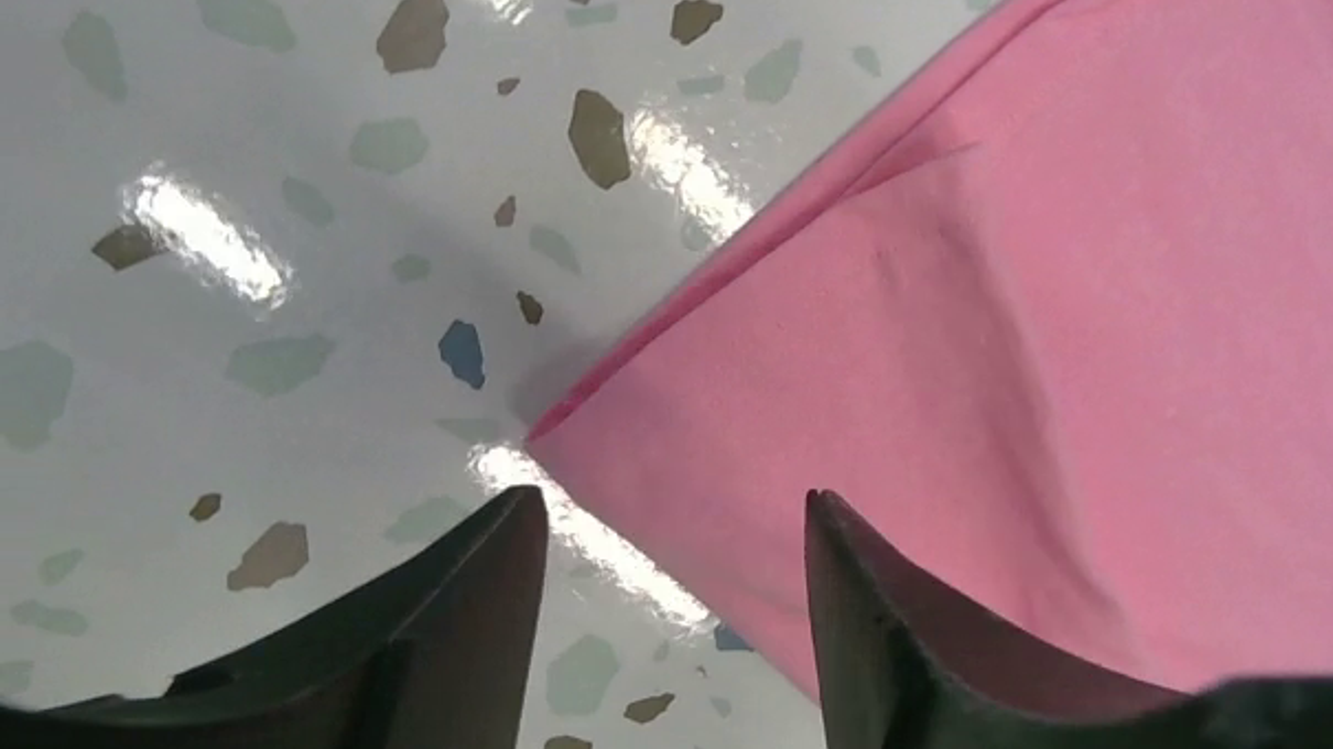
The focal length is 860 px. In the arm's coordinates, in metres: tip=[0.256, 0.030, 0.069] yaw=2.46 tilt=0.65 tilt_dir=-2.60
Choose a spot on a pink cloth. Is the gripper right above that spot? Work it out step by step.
Pink cloth: at (1074, 318)
Spot straight below the gripper: (617, 410)
Gap right in the picture ≈ 0.125 m
Gap up in the picture ≈ 0.018 m
Picture right, in the arm's axes = (cos(yaw), sin(yaw)) = (cos(2.46), sin(2.46)) = (-0.777, 0.630)
Picture up, in the arm's axes = (-sin(yaw), cos(yaw)) = (-0.630, -0.777)
Move = gap right * picture right + gap up * picture up = 0.125 * (-0.777, 0.630) + 0.018 * (-0.630, -0.777) = (-0.108, 0.065) m
New position = tip + move = (0.256, 0.030) + (-0.108, 0.065) = (0.148, 0.095) m
Length of the move = sqrt((-0.108)^2 + 0.065^2) = 0.126 m
Lined up (within 0.02 m)? 0.126 >= 0.02, so no
